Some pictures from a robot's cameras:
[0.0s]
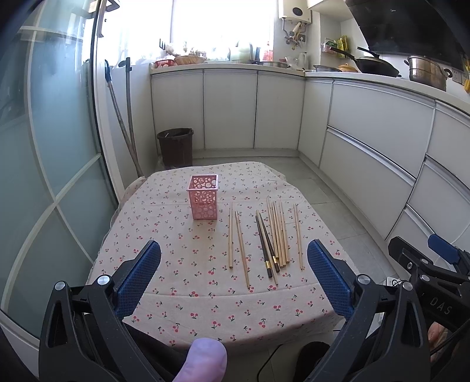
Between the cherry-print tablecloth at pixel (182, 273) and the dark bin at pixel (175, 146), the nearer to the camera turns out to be the cherry-print tablecloth.
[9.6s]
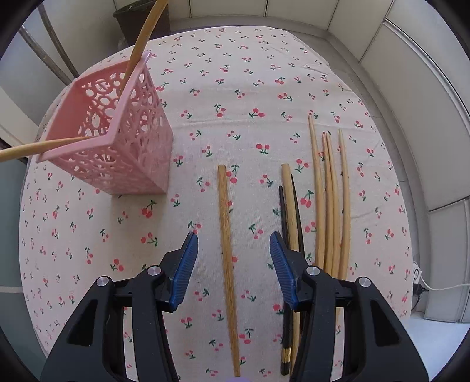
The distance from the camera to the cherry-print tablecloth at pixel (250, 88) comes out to 0.19 m.
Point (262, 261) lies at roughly 0.15 m from the camera.
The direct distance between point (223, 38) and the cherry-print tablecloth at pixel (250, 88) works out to 0.16 m.
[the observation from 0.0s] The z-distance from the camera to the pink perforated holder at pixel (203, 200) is 0.46 m.
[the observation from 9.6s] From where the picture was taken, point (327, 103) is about 0.20 m away.
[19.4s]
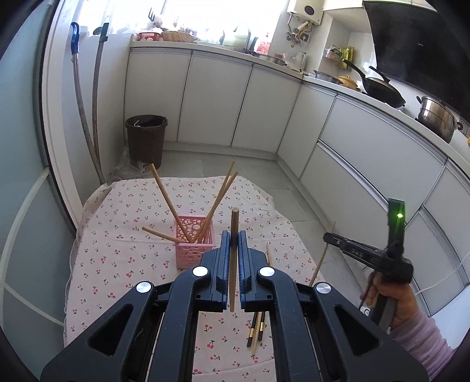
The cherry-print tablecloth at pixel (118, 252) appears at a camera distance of 0.33 m.
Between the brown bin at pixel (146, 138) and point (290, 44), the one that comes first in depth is the brown bin at pixel (146, 138).
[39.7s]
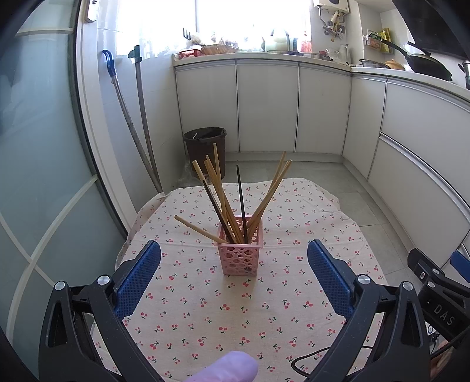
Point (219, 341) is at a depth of 0.22 m.
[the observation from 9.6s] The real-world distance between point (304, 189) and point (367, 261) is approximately 0.11 m.
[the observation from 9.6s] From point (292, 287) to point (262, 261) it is 0.08 m.
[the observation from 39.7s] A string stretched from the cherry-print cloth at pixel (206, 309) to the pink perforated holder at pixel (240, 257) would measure 0.12 m.
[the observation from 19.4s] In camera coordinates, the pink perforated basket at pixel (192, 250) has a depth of 0.32 m.
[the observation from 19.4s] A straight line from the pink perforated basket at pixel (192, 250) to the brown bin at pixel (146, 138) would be 0.78 m long.
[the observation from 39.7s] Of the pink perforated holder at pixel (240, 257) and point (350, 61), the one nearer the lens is the pink perforated holder at pixel (240, 257).
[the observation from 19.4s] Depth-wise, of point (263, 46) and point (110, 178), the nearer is point (110, 178).
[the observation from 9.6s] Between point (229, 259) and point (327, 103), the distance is 0.23 m.
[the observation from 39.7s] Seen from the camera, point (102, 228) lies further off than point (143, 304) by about 0.09 m.
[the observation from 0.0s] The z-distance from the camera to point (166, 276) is 0.33 m.
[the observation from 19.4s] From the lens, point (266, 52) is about 1.34 m away.
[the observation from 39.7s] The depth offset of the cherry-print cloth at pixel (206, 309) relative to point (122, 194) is -0.15 m.
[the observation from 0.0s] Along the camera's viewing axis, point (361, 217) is 0.82 m out.
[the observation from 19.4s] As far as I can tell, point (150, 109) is 1.01 m from the camera.
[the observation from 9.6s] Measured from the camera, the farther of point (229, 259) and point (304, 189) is point (304, 189).
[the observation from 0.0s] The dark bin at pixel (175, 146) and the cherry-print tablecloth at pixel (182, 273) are 0.94 m apart.
